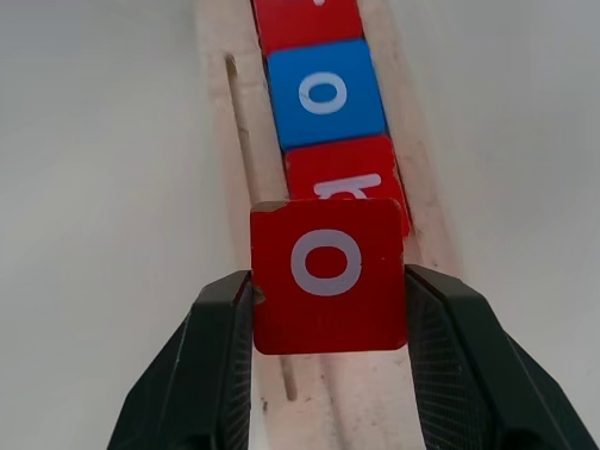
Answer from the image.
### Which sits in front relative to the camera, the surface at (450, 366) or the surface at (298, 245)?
the surface at (450, 366)

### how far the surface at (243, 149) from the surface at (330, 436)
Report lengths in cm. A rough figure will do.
~8 centimeters

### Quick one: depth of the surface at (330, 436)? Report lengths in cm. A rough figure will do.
~12 centimeters

